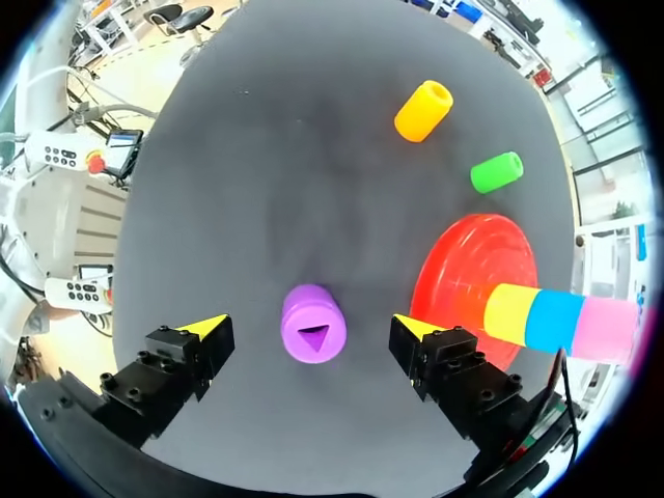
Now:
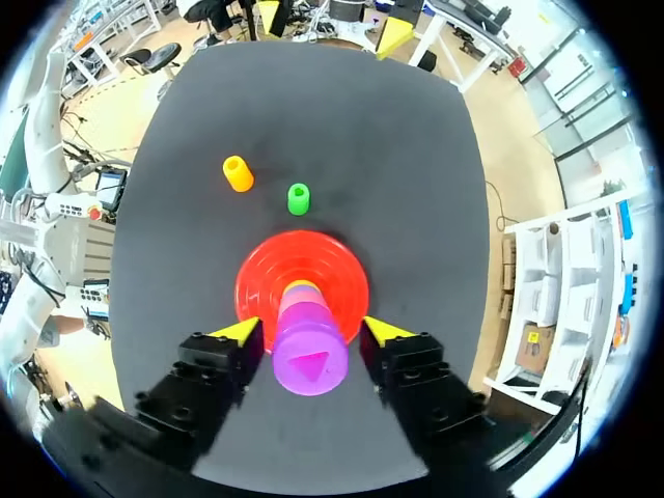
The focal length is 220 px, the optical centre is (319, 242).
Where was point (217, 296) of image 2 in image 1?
[371, 316]
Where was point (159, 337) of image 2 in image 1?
[221, 392]
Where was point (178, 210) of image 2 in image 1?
[286, 142]
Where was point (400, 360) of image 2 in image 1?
on the gripper
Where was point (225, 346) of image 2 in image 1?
on the gripper
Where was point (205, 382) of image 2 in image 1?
on the gripper
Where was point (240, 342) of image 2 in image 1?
on the gripper
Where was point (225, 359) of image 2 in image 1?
on the gripper
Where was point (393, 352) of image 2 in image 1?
on the gripper
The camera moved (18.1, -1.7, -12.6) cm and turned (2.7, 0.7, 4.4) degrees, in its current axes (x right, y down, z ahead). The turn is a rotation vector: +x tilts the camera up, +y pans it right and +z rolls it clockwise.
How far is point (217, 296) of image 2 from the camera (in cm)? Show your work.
In image 1: (371, 316)
Lens distortion: too large to triangulate
Depth ≈ 27.4 cm
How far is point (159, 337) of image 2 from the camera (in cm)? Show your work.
In image 1: (221, 392)
Lens distortion: too large to triangulate
Depth ≈ 25.4 cm
